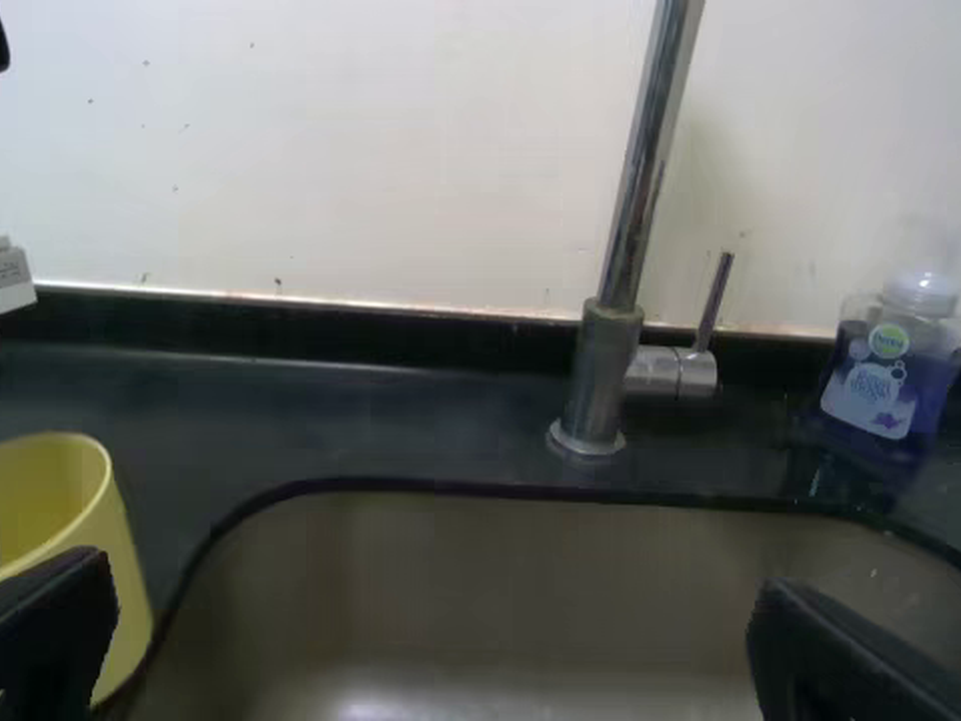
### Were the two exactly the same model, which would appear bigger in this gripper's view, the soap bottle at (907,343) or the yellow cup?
the yellow cup

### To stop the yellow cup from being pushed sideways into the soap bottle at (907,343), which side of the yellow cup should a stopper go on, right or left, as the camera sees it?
right

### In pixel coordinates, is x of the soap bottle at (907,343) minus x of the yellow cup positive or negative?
positive

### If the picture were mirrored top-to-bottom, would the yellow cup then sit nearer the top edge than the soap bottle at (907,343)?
yes

